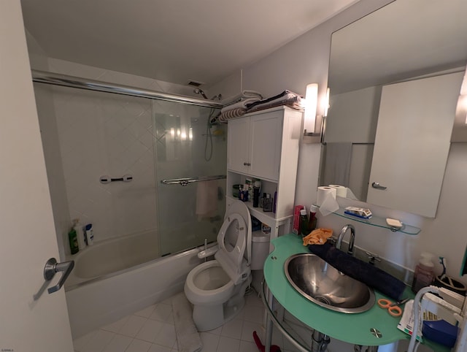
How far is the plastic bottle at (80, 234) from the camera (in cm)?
185.5
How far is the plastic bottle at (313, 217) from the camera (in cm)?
124.7
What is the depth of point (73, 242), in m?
1.774
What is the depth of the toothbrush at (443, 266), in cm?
75.1
